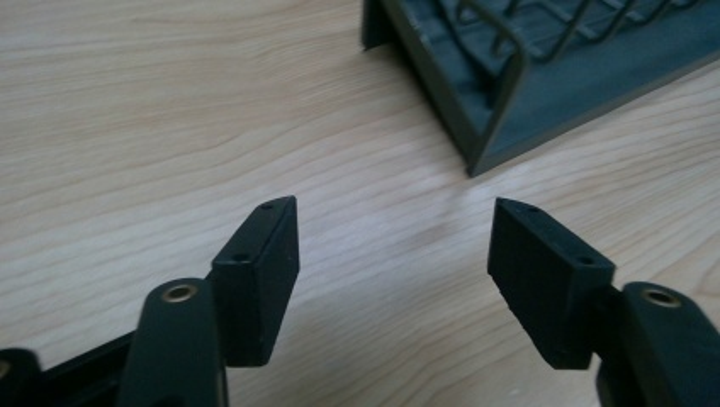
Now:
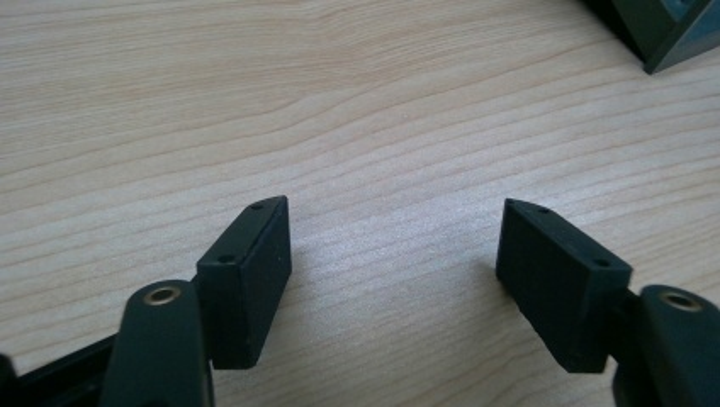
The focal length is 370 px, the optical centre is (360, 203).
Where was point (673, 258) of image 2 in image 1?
hidden
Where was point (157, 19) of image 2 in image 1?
[99, 59]
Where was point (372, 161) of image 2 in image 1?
[307, 189]
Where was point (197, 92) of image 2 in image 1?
[144, 131]
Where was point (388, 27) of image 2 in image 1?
[318, 65]
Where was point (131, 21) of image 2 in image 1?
[72, 61]
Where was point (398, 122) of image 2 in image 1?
[328, 152]
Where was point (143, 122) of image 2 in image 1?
[93, 162]
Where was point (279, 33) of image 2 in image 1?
[219, 71]
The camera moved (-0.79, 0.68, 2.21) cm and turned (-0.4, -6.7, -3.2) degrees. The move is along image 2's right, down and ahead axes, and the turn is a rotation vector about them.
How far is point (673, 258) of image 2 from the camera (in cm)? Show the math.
In image 1: hidden, so can't triangulate
Estimated depth ~ 11.0 cm
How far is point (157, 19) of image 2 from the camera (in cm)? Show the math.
In image 1: (99, 59)
Lens distortion: small
With the camera's turn undone = (99, 59) rotated by (0.4, 6.7, 3.2) degrees = (166, 54)
Shift in y = 54 - 19 = 35 px
Pixels from centre = 54 - 203 = -149 px
Depth = (focal length * move down - pixels from centre * move ahead) / shift = (370 * 0.68 - (-149) * 2.21) / 35 = (251.6 - (-329.29)) / 35 = 580.89 / 35 = 16.6 cm
